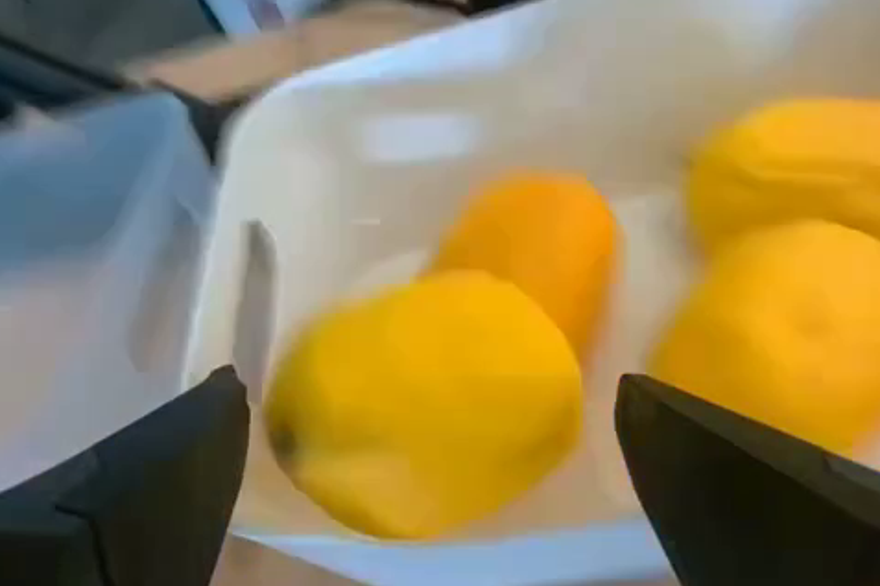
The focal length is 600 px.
Operator: After applying np.flipud to the image, which would appear lower, the lemon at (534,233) or the yellow fruit at (423,404)?
Robot: The lemon
Operator: If y coordinates were measured upward from the bottom edge of the photo, which of the yellow fruit at (423,404) or the lemon would have the smaller y?
Robot: The yellow fruit
